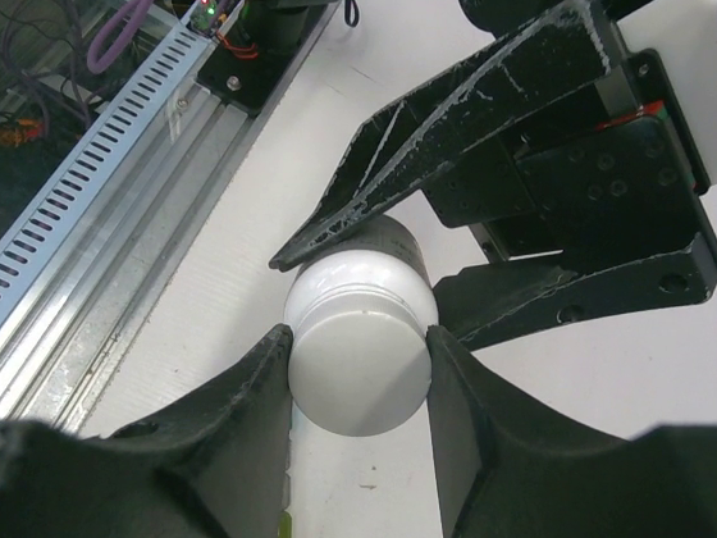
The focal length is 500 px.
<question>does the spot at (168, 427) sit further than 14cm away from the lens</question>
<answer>No</answer>
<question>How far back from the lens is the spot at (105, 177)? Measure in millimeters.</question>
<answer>Approx. 440mm</answer>
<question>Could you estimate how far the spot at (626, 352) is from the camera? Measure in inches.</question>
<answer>Approx. 23in</answer>
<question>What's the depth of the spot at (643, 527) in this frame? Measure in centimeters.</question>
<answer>Approx. 4cm</answer>
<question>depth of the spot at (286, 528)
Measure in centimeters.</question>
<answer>Approx. 38cm</answer>
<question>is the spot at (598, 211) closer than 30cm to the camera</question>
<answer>Yes</answer>
